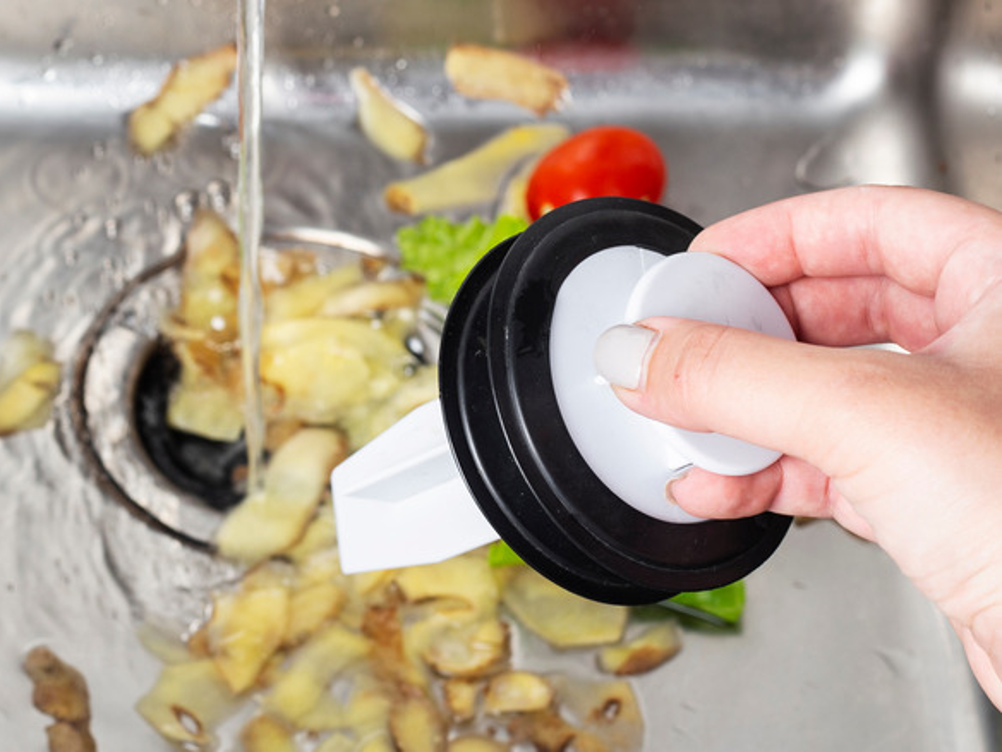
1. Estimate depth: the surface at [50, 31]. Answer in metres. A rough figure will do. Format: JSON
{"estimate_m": 0.58}
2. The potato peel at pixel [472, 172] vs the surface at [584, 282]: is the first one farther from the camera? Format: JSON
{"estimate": true}
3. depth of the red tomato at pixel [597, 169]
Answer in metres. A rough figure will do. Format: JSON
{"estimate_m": 0.54}
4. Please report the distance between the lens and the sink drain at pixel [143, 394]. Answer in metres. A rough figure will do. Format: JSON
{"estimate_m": 0.53}
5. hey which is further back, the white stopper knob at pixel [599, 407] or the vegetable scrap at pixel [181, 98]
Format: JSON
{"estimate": "vegetable scrap"}
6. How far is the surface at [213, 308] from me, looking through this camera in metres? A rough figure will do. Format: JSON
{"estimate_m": 0.54}
